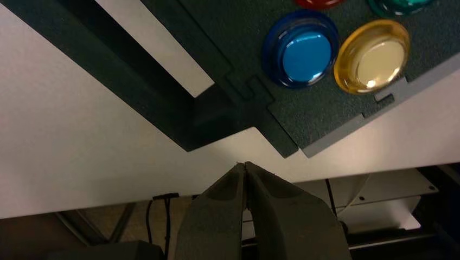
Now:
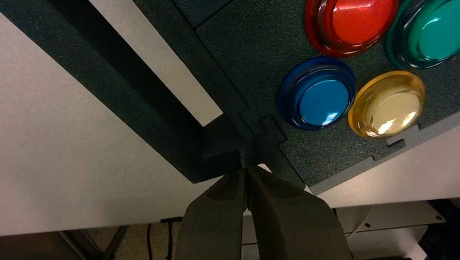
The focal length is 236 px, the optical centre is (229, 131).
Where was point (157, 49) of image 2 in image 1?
[135, 15]
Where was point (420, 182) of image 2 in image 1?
[410, 148]
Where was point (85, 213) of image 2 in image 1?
[77, 194]
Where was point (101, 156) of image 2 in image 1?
[87, 133]
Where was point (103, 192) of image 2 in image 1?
[93, 170]
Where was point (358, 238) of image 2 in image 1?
[353, 211]
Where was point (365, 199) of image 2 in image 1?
[357, 168]
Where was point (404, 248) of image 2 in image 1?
[398, 219]
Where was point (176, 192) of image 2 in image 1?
[167, 167]
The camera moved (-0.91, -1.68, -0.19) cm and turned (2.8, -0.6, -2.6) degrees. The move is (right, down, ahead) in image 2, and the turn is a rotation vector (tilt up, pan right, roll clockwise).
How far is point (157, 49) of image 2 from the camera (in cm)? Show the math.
Match in image 1: (135, 15)
Lens distortion: small
Without the rotation = (135, 15) rotated by (-2.8, 0.6, 2.6) degrees = (145, 25)
Parallax in y = 25 - 49 = -24 px
Pixels from centre = 25 - 131 = -106 px
Depth = (focal length * move down - pixels from centre * move ahead) / parallax = (236 * (-1.68) - (-106) * (-0.19)) / (-24) = (-396.48 - 20.14) / (-24) = -416.62 / (-24) = 17.4 cm
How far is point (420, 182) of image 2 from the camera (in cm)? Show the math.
Match in image 1: (410, 148)
Lens distortion: small
Without the rotation = (410, 148) rotated by (-2.8, 0.6, 2.6) degrees = (414, 168)
Parallax in y = 168 - 182 = -14 px
Pixels from centre = 168 - 131 = 37 px
Depth = (focal length * move down - pixels from centre * move ahead) / parallax = (236 * (-1.68) - 37 * (-0.19)) / (-14) = (-396.48 - (-7.03)) / (-14) = -389.45 / (-14) = 27.8 cm
